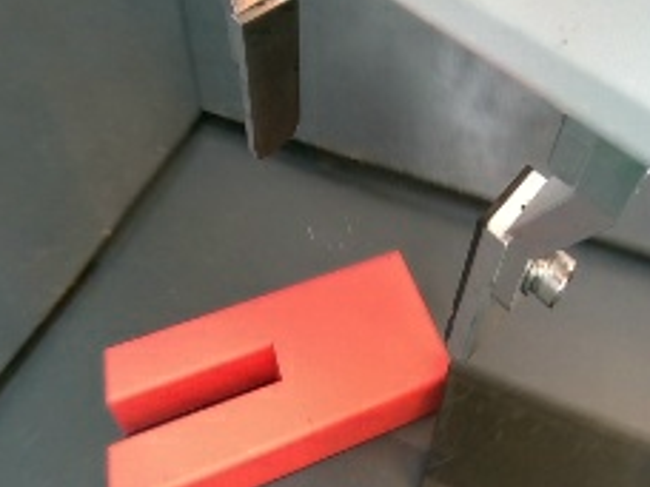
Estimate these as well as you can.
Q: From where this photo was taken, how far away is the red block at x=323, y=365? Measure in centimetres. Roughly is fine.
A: Around 20cm
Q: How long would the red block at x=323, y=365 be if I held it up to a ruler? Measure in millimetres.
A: Around 149mm
